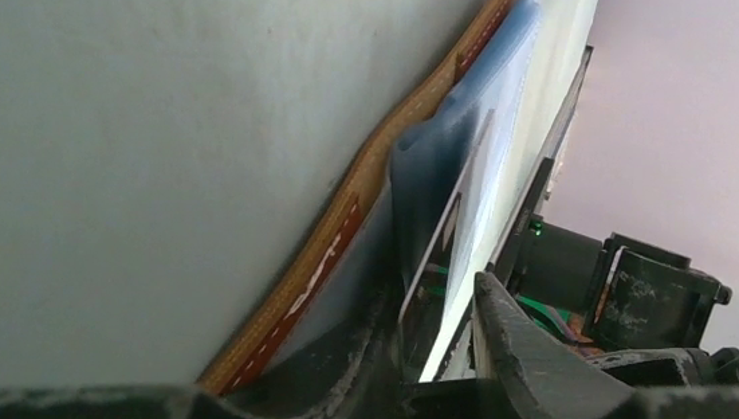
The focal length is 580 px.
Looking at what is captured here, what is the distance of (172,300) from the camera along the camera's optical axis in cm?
7.1

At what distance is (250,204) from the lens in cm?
8.0

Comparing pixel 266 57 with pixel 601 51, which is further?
pixel 601 51

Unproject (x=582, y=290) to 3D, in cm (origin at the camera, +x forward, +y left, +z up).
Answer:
(41.7, -16.1, -6.1)

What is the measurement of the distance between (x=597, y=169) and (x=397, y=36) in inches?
26.74

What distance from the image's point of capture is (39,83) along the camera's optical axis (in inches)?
1.84

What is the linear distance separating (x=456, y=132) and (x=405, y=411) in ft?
0.226

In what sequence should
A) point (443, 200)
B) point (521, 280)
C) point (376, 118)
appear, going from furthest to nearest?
point (521, 280), point (443, 200), point (376, 118)

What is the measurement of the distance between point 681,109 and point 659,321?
13.75 inches

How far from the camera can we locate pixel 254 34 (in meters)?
0.068

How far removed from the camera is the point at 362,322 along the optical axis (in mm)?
105

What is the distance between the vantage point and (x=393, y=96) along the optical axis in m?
0.114

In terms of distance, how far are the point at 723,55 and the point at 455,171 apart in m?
0.585

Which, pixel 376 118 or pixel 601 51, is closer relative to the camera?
pixel 376 118

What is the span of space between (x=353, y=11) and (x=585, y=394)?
2.51 inches

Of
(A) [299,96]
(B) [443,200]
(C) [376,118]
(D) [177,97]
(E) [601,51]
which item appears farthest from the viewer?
(E) [601,51]

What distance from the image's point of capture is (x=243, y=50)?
0.222ft

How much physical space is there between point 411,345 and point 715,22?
0.580 meters

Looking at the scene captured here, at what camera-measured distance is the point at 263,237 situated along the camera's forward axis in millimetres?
86

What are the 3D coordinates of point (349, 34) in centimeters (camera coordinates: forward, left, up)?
(9.0, 0.3, 2.7)

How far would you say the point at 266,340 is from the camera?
92 millimetres

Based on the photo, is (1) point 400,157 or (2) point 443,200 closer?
(1) point 400,157

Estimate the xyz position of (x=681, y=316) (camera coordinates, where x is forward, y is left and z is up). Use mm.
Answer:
(375, -217, -74)
